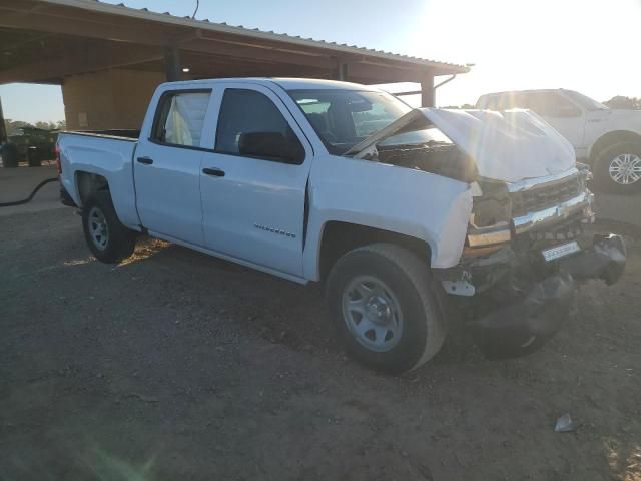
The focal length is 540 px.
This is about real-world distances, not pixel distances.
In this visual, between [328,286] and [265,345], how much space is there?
0.73 m

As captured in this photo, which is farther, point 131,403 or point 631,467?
point 131,403

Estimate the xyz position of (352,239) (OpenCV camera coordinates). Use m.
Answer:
(0.22, 0.00, 3.74)

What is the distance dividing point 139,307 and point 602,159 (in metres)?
8.16

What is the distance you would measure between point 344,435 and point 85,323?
2619 millimetres

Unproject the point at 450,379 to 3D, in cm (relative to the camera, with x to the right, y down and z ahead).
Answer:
(82, 88, 344)

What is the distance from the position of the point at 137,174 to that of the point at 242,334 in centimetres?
213

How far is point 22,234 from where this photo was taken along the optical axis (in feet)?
26.0

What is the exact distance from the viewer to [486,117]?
12.6 feet

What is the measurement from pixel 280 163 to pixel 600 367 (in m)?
2.55

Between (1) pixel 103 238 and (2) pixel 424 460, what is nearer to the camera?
(2) pixel 424 460

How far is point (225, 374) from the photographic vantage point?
140 inches

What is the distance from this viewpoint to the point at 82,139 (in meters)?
6.22

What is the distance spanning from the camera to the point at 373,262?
3.36 meters

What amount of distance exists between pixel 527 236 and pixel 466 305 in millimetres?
665

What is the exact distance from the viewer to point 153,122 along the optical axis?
5305mm

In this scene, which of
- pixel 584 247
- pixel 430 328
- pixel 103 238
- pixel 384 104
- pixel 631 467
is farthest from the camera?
pixel 103 238

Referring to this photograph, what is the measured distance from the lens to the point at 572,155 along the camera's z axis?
160 inches

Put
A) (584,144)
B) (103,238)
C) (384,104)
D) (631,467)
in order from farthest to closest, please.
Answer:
1. (584,144)
2. (103,238)
3. (384,104)
4. (631,467)

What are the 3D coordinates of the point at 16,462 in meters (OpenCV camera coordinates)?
(-1.51, 1.11, 2.70)

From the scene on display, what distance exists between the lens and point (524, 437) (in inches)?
111

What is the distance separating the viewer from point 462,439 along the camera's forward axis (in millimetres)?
2826

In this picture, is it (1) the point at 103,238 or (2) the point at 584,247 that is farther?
(1) the point at 103,238
